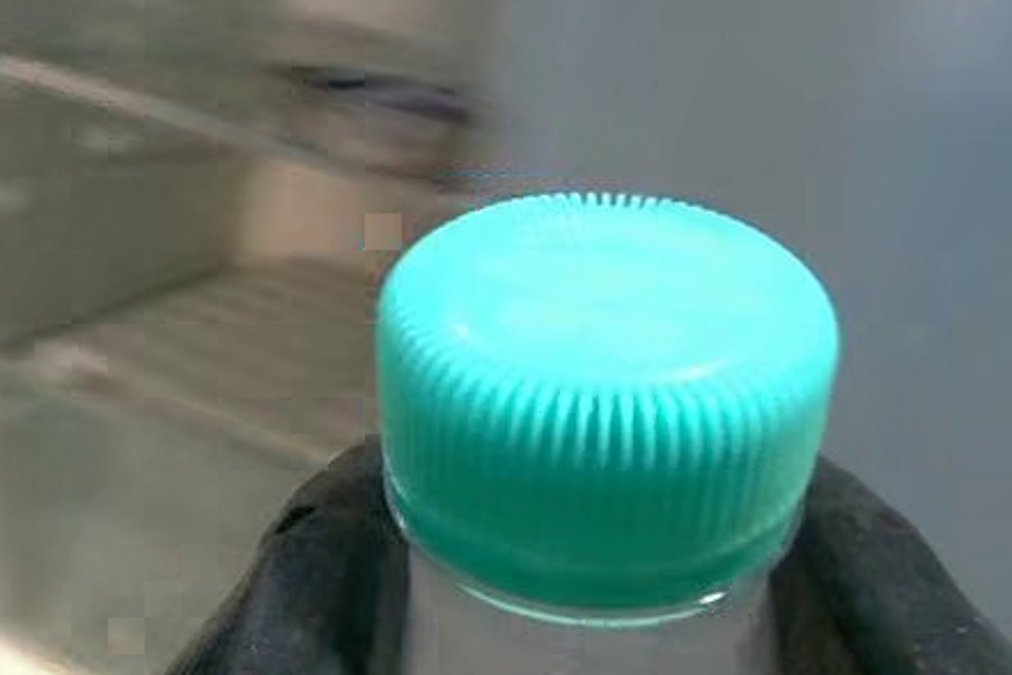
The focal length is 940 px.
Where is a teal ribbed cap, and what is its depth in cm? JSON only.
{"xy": [606, 366], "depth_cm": 6.0}
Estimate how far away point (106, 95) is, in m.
0.447
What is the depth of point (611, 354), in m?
0.061
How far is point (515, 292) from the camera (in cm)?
6.7
